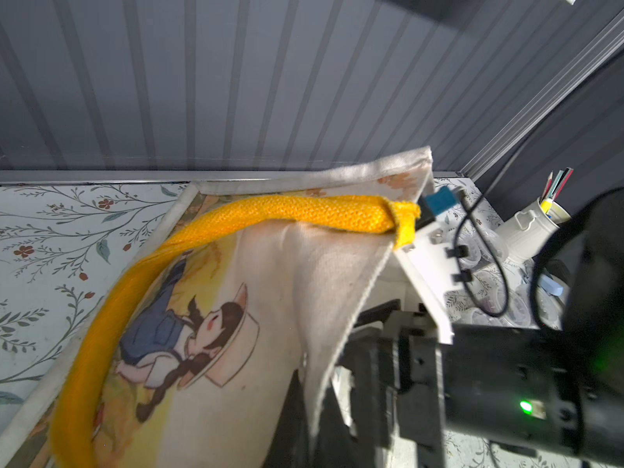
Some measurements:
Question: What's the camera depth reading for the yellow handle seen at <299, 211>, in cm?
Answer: The yellow handle seen at <299, 211> sits about 12.2 cm away.

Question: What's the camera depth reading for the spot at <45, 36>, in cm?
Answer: The spot at <45, 36> sits about 26.0 cm away.

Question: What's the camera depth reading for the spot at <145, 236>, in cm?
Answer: The spot at <145, 236> sits about 34.3 cm away.

